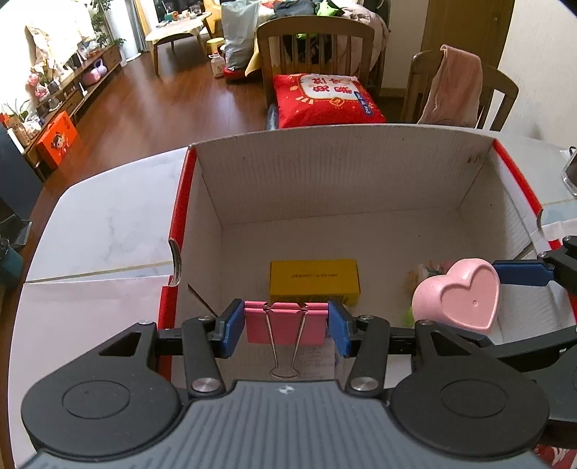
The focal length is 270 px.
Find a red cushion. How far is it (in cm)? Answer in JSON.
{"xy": [307, 98], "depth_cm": 75.6}
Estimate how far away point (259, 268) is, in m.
0.243
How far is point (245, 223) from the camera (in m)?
0.268
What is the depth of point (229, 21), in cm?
155.1
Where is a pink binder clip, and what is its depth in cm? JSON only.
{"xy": [275, 324], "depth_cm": 14.1}
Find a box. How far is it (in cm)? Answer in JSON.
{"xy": [299, 282], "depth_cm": 20.2}
